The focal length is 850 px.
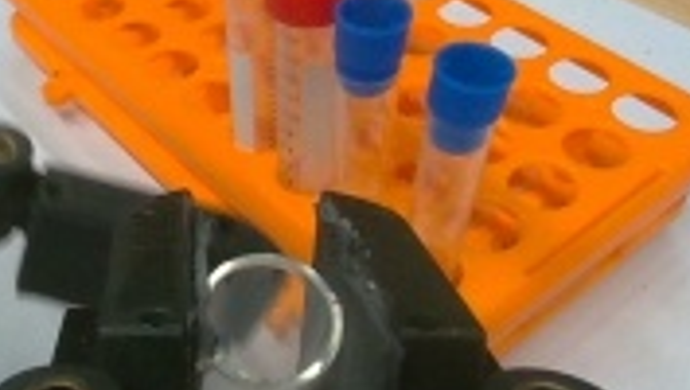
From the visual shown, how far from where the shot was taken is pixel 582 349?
26.7cm

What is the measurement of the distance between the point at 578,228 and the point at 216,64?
121 millimetres

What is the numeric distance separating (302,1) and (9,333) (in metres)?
0.15

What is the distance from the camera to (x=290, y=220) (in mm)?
233

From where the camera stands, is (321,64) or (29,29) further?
(29,29)

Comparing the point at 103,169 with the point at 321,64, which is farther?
the point at 103,169

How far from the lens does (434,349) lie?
0.240ft

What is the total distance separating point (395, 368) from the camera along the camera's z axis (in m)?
0.07

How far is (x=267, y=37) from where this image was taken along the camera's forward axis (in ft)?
0.72

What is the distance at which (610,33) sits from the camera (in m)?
0.37

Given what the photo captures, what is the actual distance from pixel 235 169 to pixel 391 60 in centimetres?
7.5

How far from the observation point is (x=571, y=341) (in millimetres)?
269

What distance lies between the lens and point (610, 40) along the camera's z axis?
0.37 m

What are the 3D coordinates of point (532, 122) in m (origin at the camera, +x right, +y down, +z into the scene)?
(0.053, -0.021, 0.268)

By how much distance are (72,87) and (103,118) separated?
0.072ft

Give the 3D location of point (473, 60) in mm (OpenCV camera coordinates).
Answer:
(25, -27, 179)

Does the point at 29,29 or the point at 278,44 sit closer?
the point at 278,44

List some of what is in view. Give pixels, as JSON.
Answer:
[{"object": "clear glass tube", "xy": [263, 341]}]
